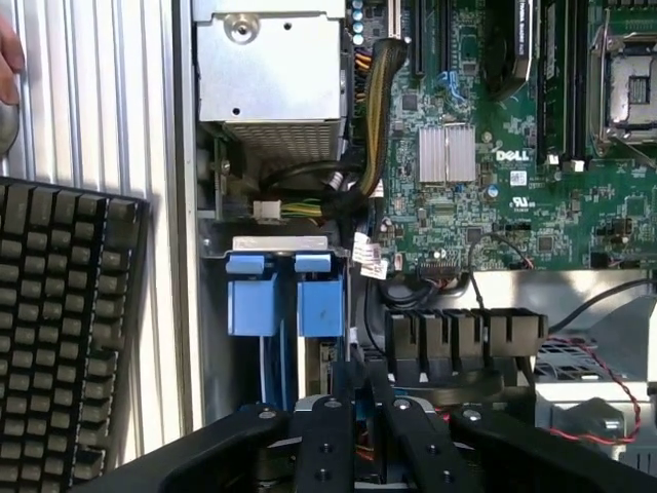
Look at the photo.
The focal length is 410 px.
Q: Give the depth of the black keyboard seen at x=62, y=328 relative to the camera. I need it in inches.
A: About 12.5 in.
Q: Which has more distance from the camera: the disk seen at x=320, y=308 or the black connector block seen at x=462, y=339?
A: The farther one is the black connector block.
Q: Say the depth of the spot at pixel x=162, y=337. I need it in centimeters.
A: The camera is 35.8 cm from the spot at pixel x=162, y=337.
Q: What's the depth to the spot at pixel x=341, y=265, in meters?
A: Its depth is about 0.193 m.
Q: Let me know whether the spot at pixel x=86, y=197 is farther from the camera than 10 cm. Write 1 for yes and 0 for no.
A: 1
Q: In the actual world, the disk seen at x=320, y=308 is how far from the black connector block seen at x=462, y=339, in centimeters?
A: The distance is about 11.4 cm.
